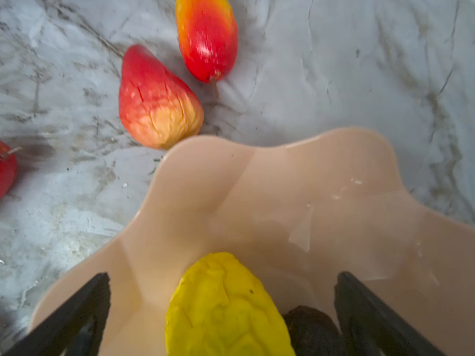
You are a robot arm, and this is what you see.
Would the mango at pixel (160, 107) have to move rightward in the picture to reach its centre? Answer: Yes.
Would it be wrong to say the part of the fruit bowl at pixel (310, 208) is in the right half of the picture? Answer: No.
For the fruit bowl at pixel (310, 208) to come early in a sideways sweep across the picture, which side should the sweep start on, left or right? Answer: Right.
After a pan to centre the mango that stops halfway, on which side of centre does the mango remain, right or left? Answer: Left.
